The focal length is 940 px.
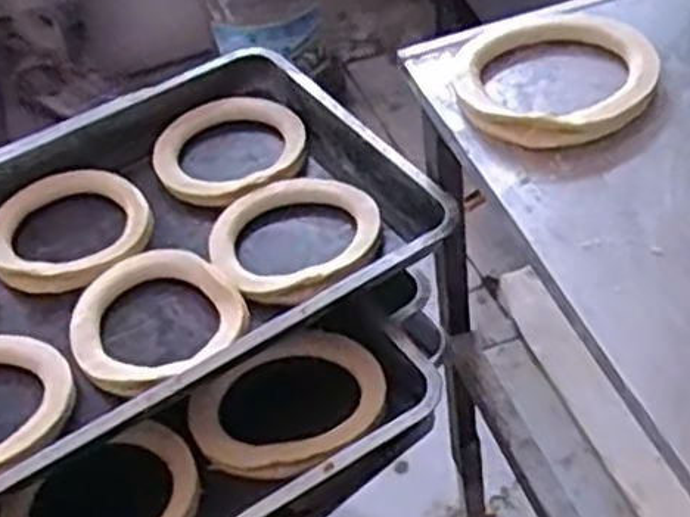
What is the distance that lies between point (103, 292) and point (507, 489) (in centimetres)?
78.2

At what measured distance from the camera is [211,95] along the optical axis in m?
1.163

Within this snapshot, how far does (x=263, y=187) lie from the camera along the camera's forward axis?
989mm

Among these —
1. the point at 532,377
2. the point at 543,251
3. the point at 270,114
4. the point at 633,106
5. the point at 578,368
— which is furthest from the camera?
the point at 532,377

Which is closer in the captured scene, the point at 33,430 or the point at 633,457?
the point at 33,430

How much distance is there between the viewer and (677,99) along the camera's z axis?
76.5 cm

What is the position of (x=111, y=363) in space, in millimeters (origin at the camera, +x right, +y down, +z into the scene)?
(-207, 93, 839)

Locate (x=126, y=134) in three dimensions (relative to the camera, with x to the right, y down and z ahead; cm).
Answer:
(-26.0, -14.7, 112.2)

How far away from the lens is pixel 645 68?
2.550ft

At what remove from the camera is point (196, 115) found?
1.119 metres

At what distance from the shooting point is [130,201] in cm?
101.0

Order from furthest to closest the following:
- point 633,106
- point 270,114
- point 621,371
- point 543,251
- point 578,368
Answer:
point 270,114 → point 578,368 → point 633,106 → point 543,251 → point 621,371

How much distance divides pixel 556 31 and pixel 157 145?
0.497 metres

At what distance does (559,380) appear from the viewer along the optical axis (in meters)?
0.999

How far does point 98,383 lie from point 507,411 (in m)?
0.420

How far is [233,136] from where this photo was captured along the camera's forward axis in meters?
1.105

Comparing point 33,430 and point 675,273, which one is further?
point 33,430

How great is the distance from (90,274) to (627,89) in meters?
0.532

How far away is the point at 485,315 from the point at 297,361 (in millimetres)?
1057

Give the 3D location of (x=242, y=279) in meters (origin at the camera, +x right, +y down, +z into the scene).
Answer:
(-0.097, 0.019, 0.892)

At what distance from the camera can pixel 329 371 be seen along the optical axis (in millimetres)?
880

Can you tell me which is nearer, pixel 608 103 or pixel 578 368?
pixel 608 103

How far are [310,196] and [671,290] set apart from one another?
460mm
